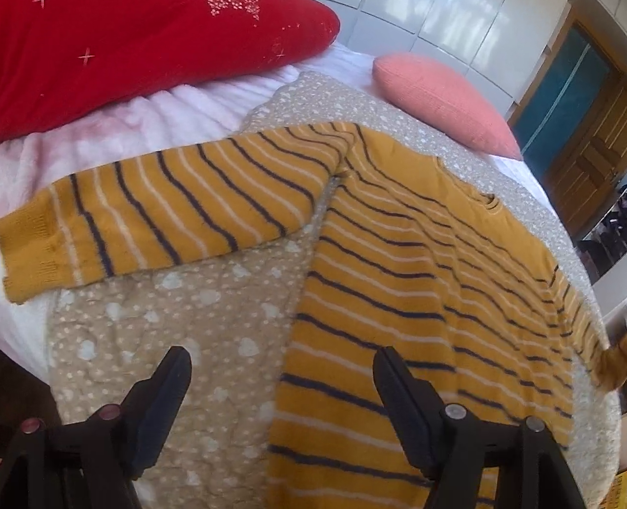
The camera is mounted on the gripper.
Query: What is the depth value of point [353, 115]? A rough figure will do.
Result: The camera is 503 millimetres from point [353, 115].
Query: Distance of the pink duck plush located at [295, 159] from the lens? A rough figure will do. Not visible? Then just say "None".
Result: None
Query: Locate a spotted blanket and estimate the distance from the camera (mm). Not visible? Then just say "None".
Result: [169, 324], 161 millimetres
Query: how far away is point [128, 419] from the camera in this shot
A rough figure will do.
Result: I'd estimate 59 millimetres.
